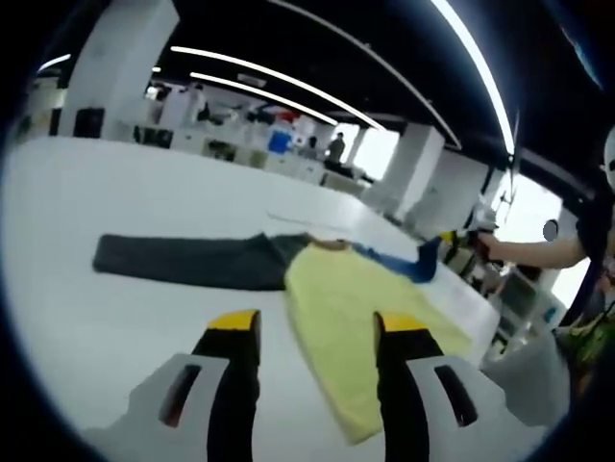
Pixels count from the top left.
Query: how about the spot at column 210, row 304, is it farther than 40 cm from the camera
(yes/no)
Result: No.
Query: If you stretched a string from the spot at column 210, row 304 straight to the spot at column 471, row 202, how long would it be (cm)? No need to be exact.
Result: Roughly 502 cm.
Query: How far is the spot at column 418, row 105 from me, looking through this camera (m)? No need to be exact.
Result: Roughly 3.16 m.
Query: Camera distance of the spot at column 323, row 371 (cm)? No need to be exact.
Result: Roughly 19 cm.
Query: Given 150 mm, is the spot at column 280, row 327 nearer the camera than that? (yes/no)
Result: No.
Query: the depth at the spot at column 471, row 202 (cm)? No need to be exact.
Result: Roughly 361 cm.
